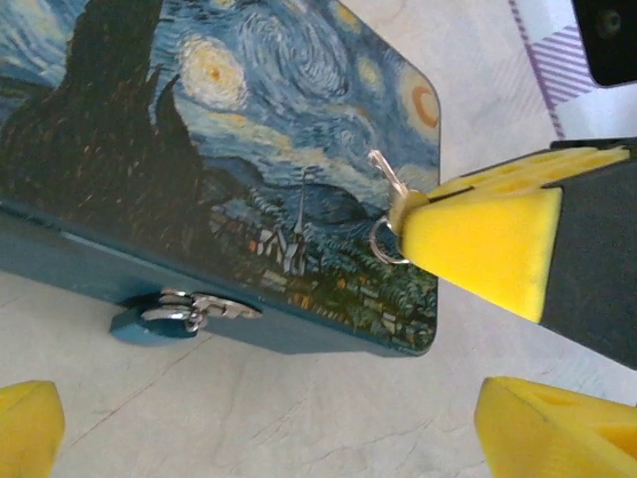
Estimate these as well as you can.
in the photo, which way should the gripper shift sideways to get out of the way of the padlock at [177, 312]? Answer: Right.
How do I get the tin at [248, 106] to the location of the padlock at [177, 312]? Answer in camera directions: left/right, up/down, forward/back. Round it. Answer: 0.02m left, 0.06m down and 0.01m forward.
